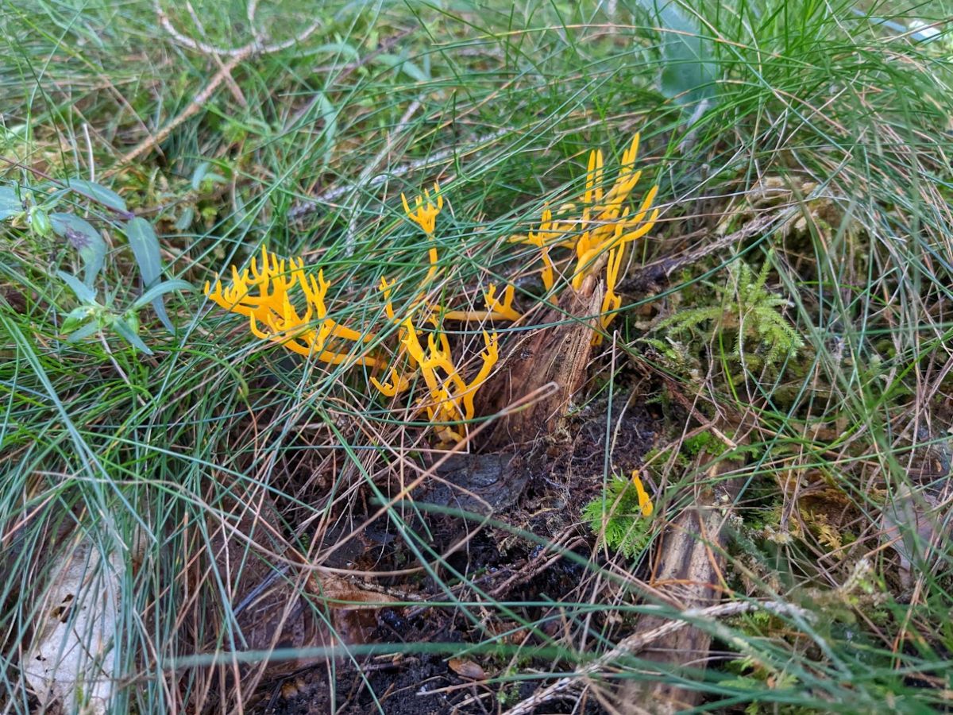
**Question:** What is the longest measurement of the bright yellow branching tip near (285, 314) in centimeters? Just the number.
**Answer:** 4.2

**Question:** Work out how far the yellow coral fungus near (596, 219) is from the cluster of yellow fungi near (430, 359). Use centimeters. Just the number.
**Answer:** 5.6

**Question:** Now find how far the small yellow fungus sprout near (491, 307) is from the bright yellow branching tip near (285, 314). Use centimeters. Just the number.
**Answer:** 5.1

